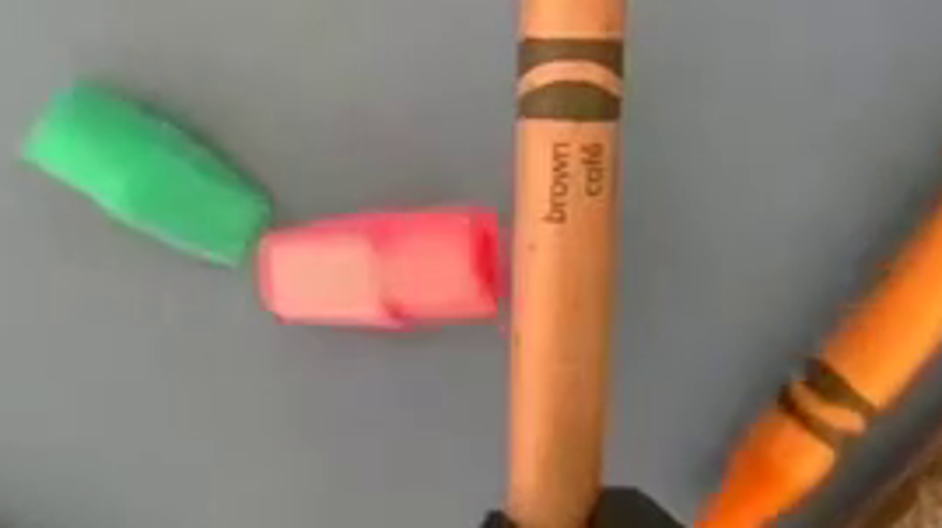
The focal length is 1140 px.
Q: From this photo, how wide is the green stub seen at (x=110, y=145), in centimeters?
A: 1.1 cm
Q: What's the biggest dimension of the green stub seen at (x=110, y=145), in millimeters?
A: 24 mm
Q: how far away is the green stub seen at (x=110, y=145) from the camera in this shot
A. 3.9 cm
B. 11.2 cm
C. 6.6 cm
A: B. 11.2 cm
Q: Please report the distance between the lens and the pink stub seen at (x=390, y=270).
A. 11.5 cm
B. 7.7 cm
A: A. 11.5 cm
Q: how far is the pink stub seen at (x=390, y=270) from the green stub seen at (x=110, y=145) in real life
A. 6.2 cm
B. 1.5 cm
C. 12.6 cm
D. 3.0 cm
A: D. 3.0 cm
